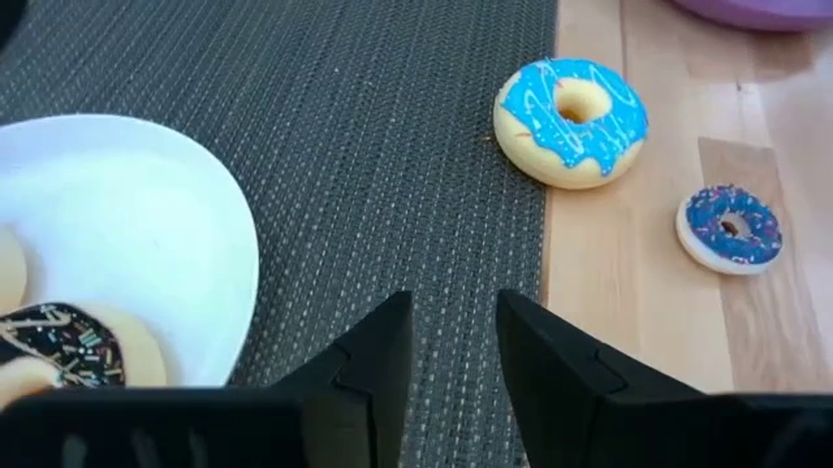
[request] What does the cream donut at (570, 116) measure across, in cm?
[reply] Roughly 8 cm.
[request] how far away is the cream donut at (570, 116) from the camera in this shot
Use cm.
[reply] Roughly 24 cm.
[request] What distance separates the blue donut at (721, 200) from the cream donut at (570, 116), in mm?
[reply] Roughly 88 mm.
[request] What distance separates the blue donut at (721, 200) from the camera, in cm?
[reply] Roughly 21 cm.
